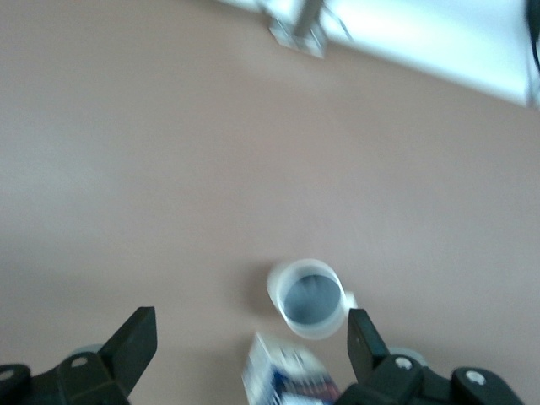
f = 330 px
The milk at (x=292, y=375) lies at roughly 37 centimetres from the camera.
The depth of point (x=465, y=234) is 54 centimetres.
Point (x=375, y=379) is at a depth of 10 centimetres.
